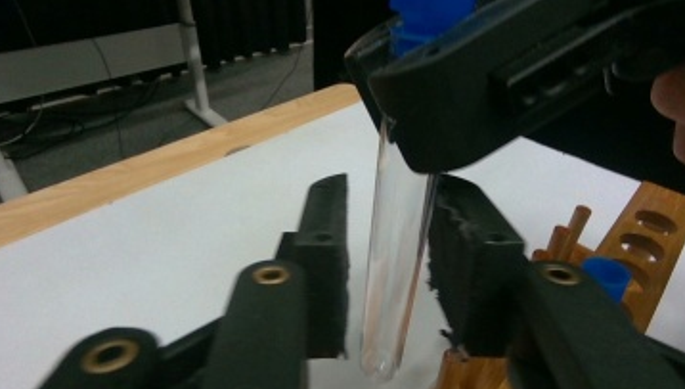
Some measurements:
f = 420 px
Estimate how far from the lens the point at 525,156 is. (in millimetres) ~462 mm
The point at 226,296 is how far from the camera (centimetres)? ~29.6 cm
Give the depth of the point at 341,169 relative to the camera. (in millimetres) ~431 mm
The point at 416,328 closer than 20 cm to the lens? no
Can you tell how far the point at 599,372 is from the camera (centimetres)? ~4.9 cm
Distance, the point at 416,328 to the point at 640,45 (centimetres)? ~23.7 cm
